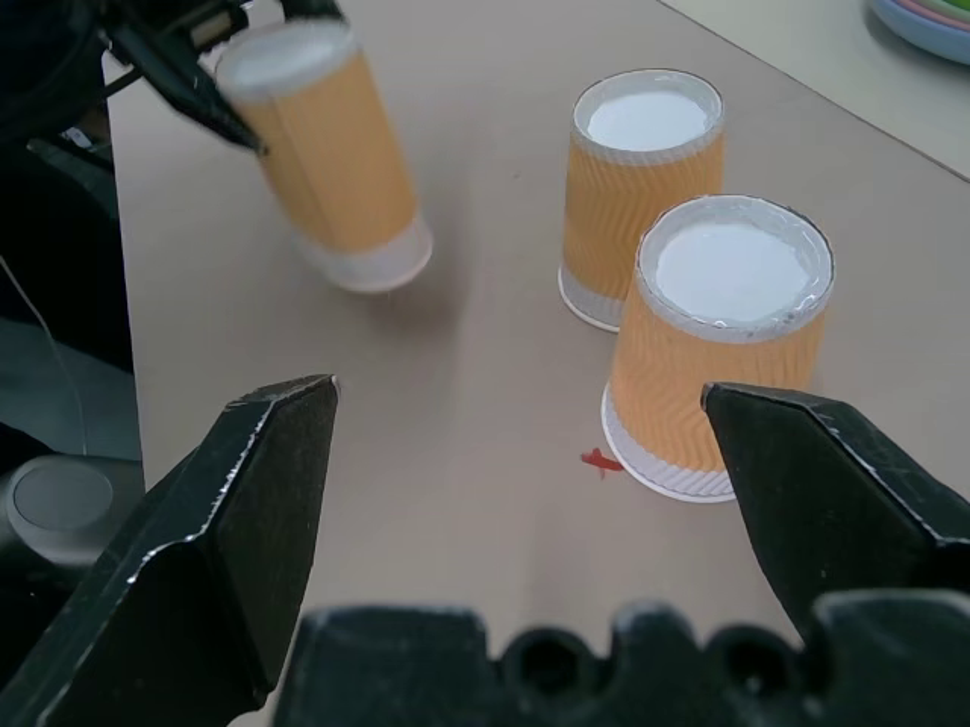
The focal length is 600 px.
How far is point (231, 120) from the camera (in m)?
0.220
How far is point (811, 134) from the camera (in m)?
0.330
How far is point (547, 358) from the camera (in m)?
0.266
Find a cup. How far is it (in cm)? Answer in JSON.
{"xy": [735, 271], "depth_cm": 17.0}
